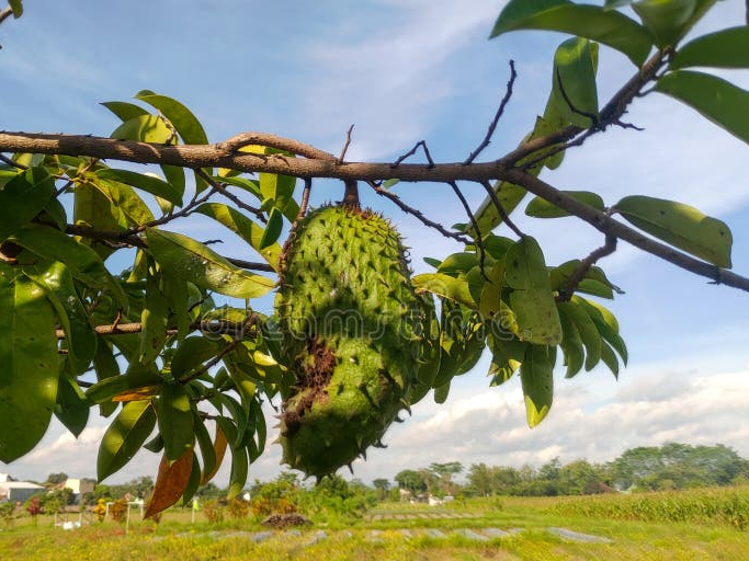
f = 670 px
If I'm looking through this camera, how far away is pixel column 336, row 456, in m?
0.51 m
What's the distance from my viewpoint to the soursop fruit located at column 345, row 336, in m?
0.52 m
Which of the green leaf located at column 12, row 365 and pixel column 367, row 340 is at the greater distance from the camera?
Pixel column 367, row 340
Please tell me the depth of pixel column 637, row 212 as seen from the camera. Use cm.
53 cm
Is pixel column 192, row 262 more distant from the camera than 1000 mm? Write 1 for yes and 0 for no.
0
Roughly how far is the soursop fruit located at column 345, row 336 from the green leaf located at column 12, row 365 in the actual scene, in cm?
23 cm
